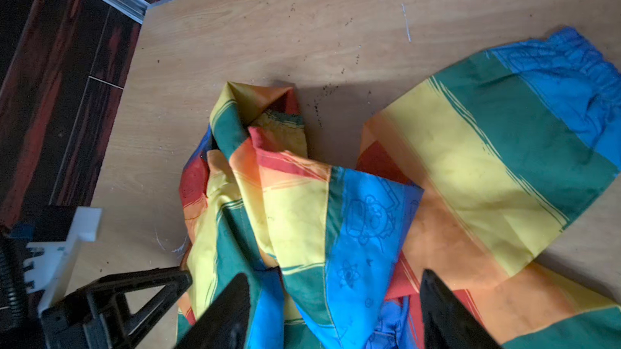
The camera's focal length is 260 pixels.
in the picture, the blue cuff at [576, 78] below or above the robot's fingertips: above
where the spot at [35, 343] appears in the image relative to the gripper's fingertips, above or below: below
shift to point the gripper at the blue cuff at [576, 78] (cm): 20.7 to the right, then 3.5 up
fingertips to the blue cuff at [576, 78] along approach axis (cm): 15.2
